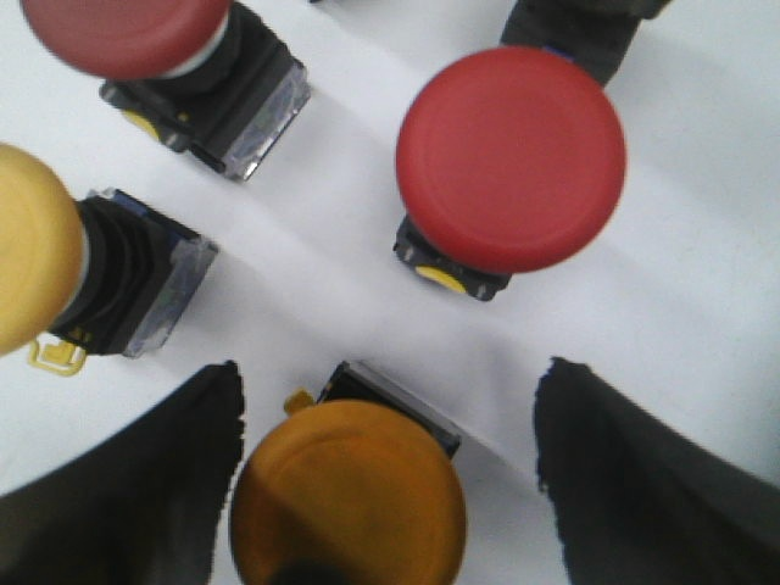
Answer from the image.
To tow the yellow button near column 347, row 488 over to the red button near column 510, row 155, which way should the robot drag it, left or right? Right.
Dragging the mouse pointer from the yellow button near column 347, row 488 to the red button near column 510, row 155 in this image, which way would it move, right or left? Right.
